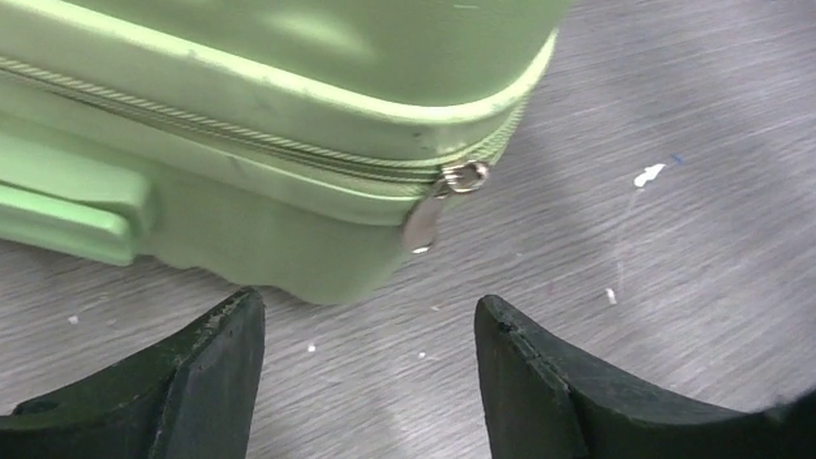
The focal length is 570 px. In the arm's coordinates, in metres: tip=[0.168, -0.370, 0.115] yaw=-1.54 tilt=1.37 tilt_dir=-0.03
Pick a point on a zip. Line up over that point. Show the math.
Zip: pixel (413, 179)
Where the gripper would land: (304, 393)
Gap right in the image: about 0.003 m
Gap up in the image: about 0.021 m
Image right, in the arm's axes = (cos(yaw), sin(yaw)) = (cos(-1.54), sin(-1.54)) = (0.031, -1.000)
Image up, in the arm's axes = (-sin(yaw), cos(yaw)) = (1.000, 0.031)
Move = gap right * image right + gap up * image up = 0.003 * (0.031, -1.000) + 0.021 * (1.000, 0.031) = (0.021, -0.002) m
New position = tip + move = (0.168, -0.370) + (0.021, -0.002) = (0.189, -0.372) m
Length of the move = sqrt(0.021^2 + (-0.002)^2) = 0.021 m
Lined up before moving (within 0.02 m)? 0.021 >= 0.02, so no
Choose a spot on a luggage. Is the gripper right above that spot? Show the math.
Luggage: pixel (218, 98)
Where the gripper would land: (304, 393)
Gap right in the image: about -0.044 m
Gap up in the image: about 0.028 m
Image right, in the arm's axes = (cos(yaw), sin(yaw)) = (cos(-1.54), sin(-1.54)) = (0.031, -1.000)
Image up, in the arm's axes = (-sin(yaw), cos(yaw)) = (1.000, 0.031)
Move = gap right * image right + gap up * image up = -0.044 * (0.031, -1.000) + 0.028 * (1.000, 0.031) = (0.027, 0.045) m
New position = tip + move = (0.168, -0.370) + (0.027, 0.045) = (0.195, -0.325) m
Length of the move = sqrt(0.027^2 + 0.045^2) = 0.052 m
Lined up (within 0.02 m)? 0.052 >= 0.02, so no
